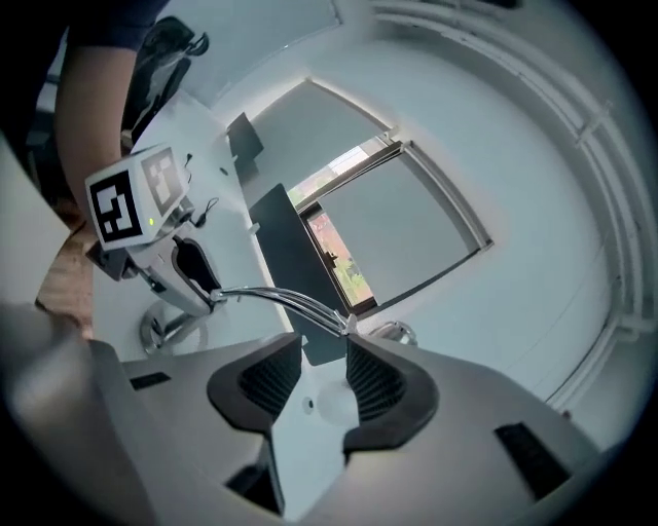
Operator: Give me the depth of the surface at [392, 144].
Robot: That's 80.3 cm.
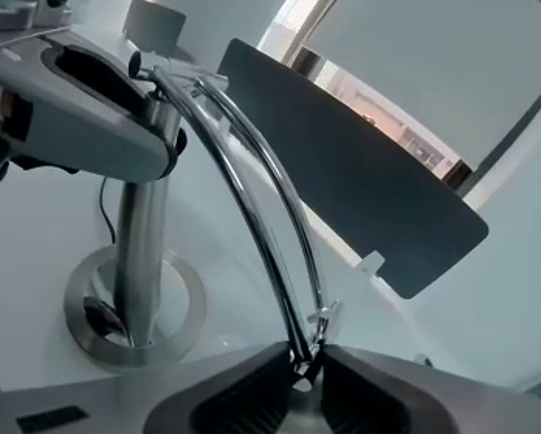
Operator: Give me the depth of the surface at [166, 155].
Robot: That's 11.6 cm.
